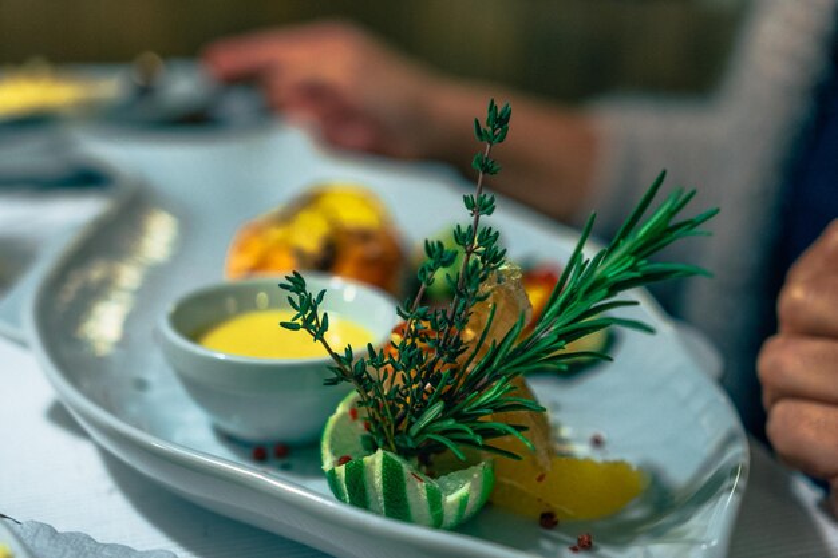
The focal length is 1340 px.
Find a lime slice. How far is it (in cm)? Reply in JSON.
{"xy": [396, 478], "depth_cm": 34.2}
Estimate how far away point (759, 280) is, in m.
0.720
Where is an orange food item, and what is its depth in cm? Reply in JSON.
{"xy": [321, 238], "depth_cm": 53.5}
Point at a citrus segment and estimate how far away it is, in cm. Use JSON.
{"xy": [566, 487], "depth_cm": 37.4}
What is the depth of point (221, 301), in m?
0.462
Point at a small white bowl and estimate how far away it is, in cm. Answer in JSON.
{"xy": [267, 379], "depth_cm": 40.0}
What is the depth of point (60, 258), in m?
0.505
